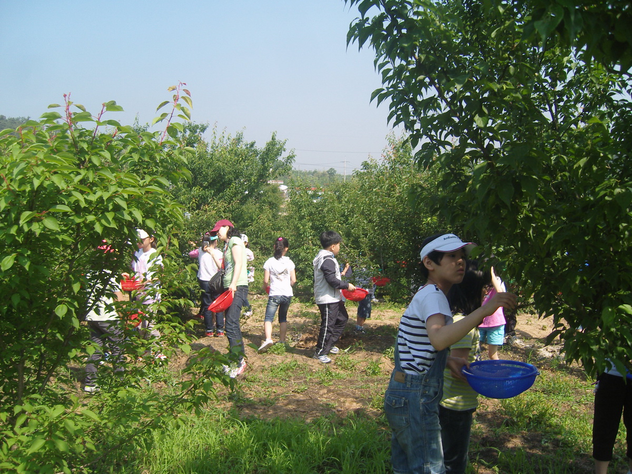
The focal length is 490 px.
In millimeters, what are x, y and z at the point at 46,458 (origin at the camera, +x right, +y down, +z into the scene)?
(-1150, 948, 2090)

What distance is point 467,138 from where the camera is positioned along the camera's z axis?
7.71ft

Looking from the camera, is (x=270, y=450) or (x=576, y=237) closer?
(x=576, y=237)

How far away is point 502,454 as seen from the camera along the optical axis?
11.8ft

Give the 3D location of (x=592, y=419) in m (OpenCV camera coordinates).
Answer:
(2.52, 1.67, 4.47)

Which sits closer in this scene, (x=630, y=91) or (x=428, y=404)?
(x=428, y=404)

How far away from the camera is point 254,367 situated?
6273 millimetres

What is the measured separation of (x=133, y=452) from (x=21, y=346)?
1427 millimetres

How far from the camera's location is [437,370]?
242cm

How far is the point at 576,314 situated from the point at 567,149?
0.75 meters

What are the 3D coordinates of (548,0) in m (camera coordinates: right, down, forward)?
(0.67, -0.68, 1.40)

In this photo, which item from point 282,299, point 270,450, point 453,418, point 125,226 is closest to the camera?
point 125,226

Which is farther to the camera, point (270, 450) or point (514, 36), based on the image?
point (270, 450)

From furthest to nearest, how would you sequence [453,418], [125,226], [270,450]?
[270,450] > [453,418] > [125,226]

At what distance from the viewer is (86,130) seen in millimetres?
2400

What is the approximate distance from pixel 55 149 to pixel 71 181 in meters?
0.22

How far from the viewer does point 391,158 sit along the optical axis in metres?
10.8

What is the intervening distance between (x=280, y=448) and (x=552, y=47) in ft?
10.6

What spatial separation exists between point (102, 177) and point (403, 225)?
538cm

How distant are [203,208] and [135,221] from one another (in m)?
6.81

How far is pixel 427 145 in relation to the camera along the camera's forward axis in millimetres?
2551

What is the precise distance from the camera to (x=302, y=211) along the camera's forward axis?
13.6 meters

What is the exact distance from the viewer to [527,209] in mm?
2160
